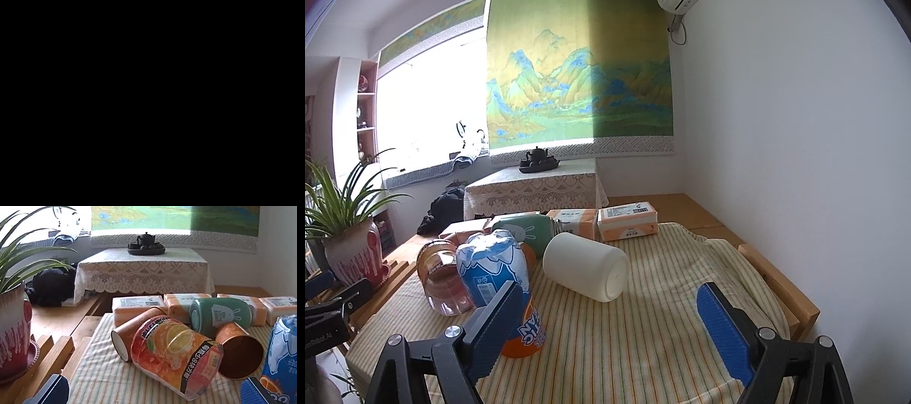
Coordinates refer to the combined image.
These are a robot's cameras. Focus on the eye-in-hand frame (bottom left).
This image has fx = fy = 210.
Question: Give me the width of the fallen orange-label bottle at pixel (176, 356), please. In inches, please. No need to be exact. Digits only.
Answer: 3

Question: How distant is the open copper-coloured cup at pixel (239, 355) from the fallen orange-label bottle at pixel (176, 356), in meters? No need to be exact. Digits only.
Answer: 0.12

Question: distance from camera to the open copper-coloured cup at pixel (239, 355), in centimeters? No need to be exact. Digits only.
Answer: 29

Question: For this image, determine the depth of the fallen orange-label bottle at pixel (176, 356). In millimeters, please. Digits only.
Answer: 230

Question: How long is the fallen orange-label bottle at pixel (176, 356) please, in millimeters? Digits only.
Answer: 114

